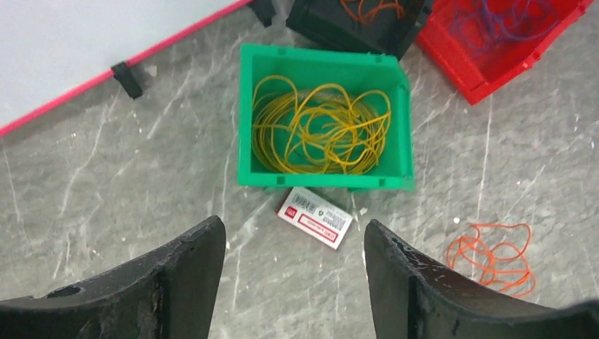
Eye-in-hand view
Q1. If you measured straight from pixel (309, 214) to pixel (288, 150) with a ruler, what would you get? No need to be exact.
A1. ~69 mm

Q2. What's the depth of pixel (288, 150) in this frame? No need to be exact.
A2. ~387 mm

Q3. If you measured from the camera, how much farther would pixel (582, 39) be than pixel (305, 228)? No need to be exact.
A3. ~125 mm

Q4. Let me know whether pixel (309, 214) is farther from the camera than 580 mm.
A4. No

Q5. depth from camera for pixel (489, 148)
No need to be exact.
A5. ~442 mm

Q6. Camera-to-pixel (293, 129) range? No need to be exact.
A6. ~356 mm

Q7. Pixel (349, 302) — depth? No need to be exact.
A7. ~383 mm

